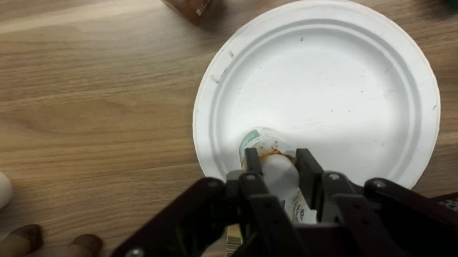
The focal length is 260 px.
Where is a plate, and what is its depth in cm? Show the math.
Pixel: (332, 82)
Edge pixels: (199, 86), (440, 97)
Size in the image = √((440 − 199)² + (97 − 86)²) = 241 px
Physical size ≈ 20.8 cm
Distance = focal length × physical size ÷ size in the image = 260 × 20.8 ÷ 241 = 22.4 cm
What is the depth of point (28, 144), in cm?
27.4
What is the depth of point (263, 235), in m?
0.081
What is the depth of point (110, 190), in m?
0.282
